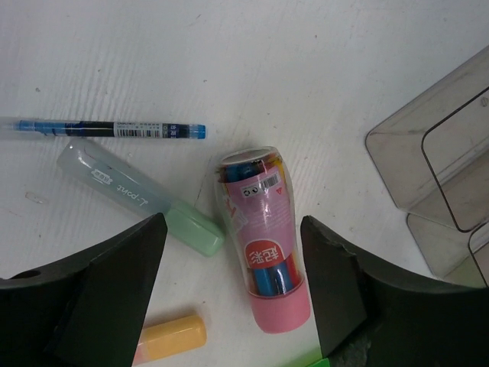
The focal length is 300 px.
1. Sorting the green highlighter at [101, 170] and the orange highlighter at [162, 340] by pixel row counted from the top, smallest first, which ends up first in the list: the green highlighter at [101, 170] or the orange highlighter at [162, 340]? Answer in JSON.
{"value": "the green highlighter"}
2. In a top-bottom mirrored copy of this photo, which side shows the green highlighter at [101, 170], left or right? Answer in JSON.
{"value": "left"}
